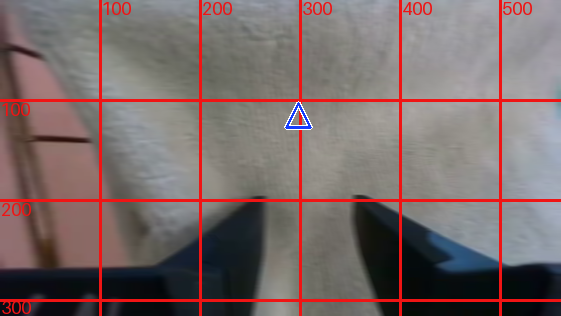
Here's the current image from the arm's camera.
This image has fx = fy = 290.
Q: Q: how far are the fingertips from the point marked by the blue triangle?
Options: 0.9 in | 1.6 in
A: 1.6 in
